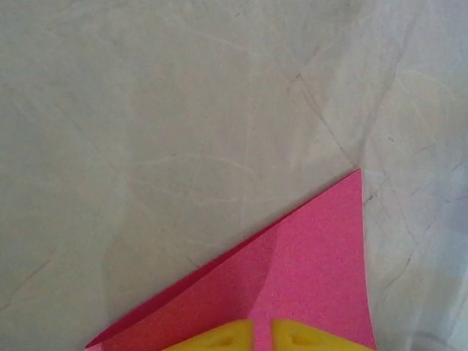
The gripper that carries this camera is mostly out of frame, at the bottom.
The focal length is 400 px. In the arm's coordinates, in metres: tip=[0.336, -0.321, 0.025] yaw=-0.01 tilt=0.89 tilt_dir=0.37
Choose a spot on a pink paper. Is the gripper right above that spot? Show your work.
Pink paper: pixel (298, 270)
Where the gripper would land: (241, 331)
Gap right in the image ≈ 0.023 m
Gap up in the image ≈ 0.009 m
Image right, in the arm's axes = (cos(yaw), sin(yaw)) = (cos(-0.01), sin(-0.01)) = (1.000, -0.010)
Image up, in the arm's axes = (-sin(yaw), cos(yaw)) = (0.010, 1.000)
Move = gap right * image right + gap up * image up = 0.023 * (1.000, -0.010) + 0.009 * (0.010, 1.000) = (0.023, 0.009) m
New position = tip + move = (0.336, -0.321) + (0.023, 0.009) = (0.359, -0.312) m
Distance to move = sqrt(0.023^2 + 0.009^2) = 0.025 m
Lined up (within 0.02 m)? 0.025 >= 0.02, so no
